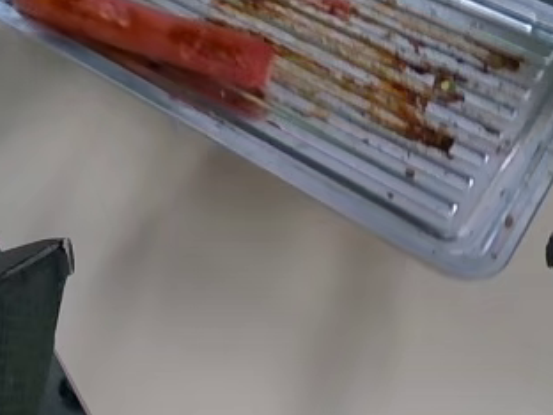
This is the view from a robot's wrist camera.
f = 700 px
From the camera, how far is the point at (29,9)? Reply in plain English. Looks like 25.9 cm.
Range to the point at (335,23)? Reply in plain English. Roughly 27.8 cm from the viewpoint.
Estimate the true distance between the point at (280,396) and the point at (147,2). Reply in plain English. Looks like 16.2 cm.
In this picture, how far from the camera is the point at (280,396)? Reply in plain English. 24.1 cm from the camera.
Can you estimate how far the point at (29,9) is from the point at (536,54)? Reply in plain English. Looks like 19.2 cm.
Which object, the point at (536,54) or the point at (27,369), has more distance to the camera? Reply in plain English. The point at (536,54) is more distant.
